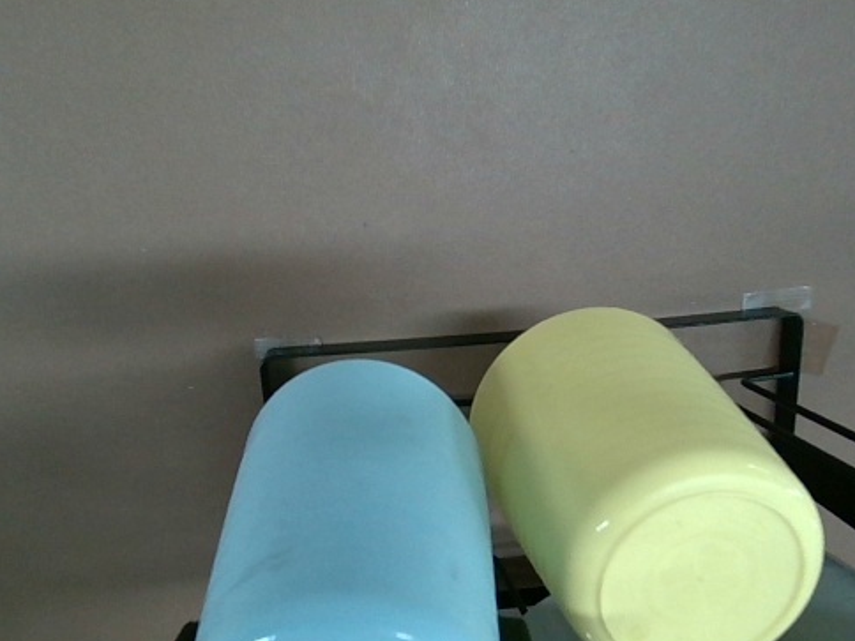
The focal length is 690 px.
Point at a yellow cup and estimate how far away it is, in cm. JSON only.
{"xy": [640, 479], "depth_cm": 13.5}
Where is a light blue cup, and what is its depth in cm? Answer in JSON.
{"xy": [343, 594], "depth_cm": 11.8}
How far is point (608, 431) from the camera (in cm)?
14.9
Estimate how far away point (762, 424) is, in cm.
30.3
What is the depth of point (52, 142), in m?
0.256
